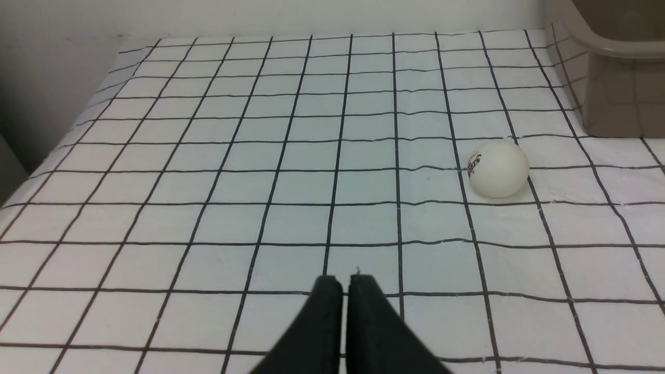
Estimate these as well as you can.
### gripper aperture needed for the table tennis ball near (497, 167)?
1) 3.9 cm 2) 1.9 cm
1

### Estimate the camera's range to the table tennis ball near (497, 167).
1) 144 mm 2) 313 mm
2

